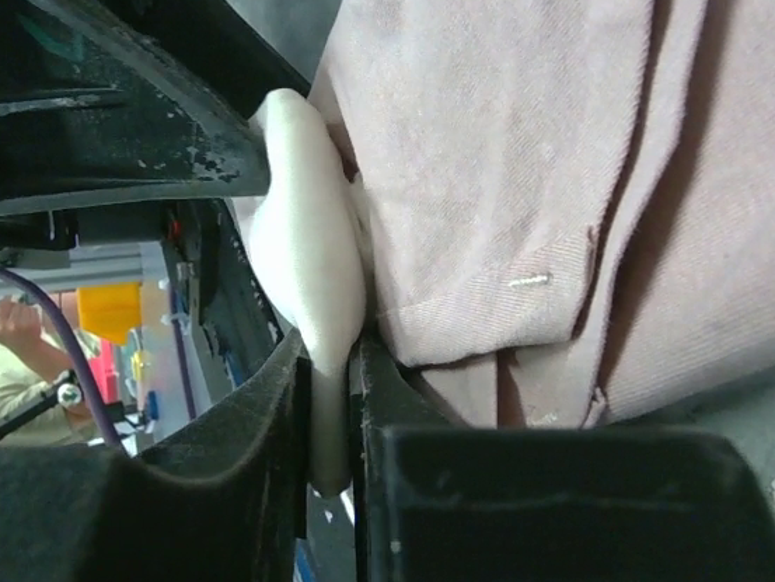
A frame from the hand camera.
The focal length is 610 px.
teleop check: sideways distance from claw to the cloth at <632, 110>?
1.5 inches to the right.
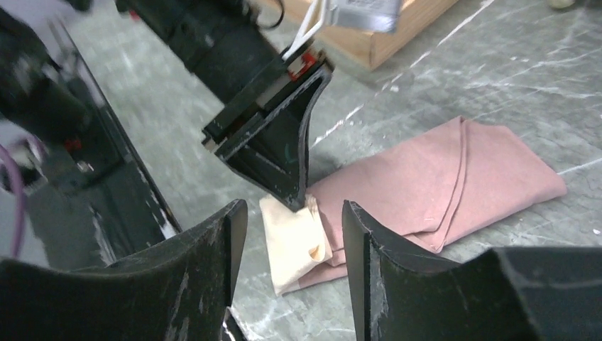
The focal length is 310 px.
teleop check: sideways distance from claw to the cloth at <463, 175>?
5.2 inches to the right.
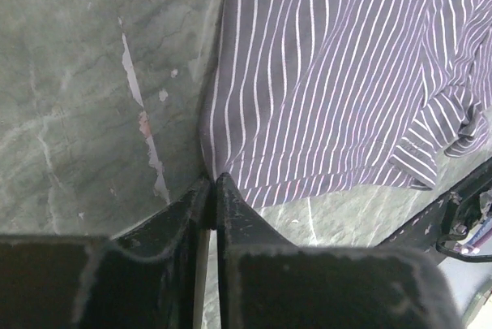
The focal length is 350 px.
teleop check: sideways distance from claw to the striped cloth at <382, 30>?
3.2 inches to the right.
